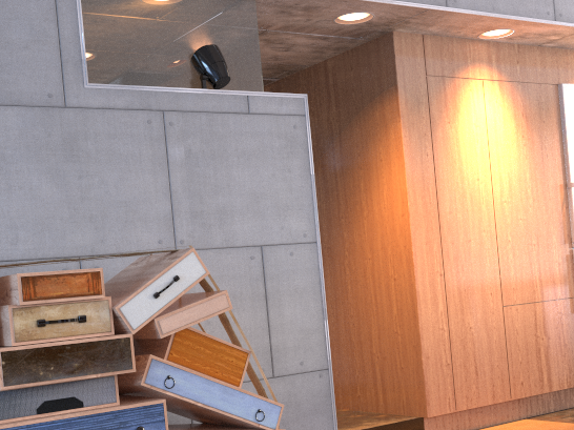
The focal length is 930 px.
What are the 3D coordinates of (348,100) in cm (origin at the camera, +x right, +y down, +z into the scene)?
(43, -80, 664)

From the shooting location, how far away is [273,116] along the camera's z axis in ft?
16.5

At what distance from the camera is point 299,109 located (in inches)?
202

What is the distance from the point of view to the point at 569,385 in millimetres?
6834

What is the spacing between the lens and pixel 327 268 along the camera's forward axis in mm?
6904

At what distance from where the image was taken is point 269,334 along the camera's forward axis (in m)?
4.86

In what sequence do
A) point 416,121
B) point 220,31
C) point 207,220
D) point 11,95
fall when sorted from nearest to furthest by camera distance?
point 11,95
point 207,220
point 220,31
point 416,121

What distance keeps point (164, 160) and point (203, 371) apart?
124 centimetres

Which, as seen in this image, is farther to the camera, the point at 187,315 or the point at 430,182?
the point at 430,182

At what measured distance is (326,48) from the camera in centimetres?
654

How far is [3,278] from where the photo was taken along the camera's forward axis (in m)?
3.51

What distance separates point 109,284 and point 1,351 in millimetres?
782

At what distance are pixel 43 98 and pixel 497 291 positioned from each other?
3.56 m

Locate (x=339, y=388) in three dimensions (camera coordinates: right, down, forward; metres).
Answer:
(0.39, 1.29, 6.83)

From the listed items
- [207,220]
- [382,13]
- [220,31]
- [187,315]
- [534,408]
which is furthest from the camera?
[534,408]

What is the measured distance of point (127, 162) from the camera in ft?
14.9

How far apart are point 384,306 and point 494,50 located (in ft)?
6.58

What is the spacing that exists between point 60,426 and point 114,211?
130 centimetres

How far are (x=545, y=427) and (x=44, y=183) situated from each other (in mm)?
3757

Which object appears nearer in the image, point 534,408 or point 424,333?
point 424,333

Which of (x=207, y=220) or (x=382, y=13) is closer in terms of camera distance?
(x=207, y=220)

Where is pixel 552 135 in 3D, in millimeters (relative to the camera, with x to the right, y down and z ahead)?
(1983, -593, 7013)

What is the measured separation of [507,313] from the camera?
21.5ft
